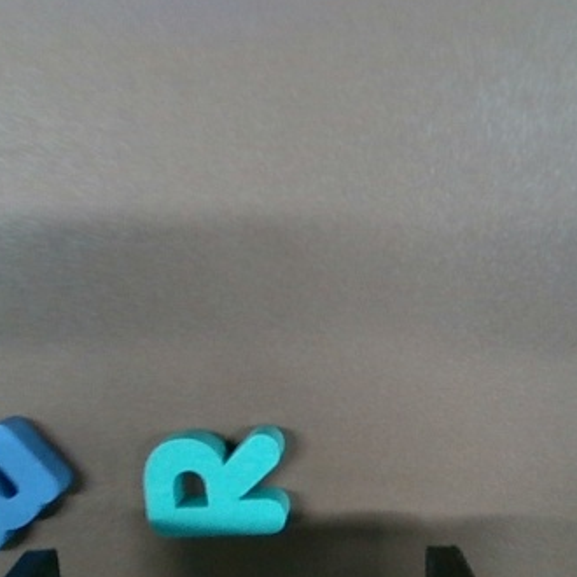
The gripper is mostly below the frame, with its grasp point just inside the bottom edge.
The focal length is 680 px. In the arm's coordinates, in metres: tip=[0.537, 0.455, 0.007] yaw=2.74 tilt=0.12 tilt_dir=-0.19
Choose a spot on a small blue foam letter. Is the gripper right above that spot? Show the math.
Small blue foam letter: pixel (233, 506)
Where the gripper would land: (250, 543)
Offset right in the image ~ -0.002 m
Offset up in the image ~ 0.013 m
Image right, in the arm's axes = (cos(yaw), sin(yaw)) = (cos(2.74), sin(2.74)) = (-0.920, 0.391)
Image up, in the arm's axes = (-sin(yaw), cos(yaw)) = (-0.391, -0.920)
Move = offset right * image right + offset up * image up = -0.002 * (-0.920, 0.391) + 0.013 * (-0.391, -0.920) = (-0.003, -0.013) m
Goal = tip + move = (0.537, 0.455) + (-0.003, -0.013) = (0.534, 0.442) m
Distance to move = sqrt((-0.003)**2 + (-0.013)**2) = 0.013 m
Lined up (within 0.02 m)? 0.013 < 0.02, so yes
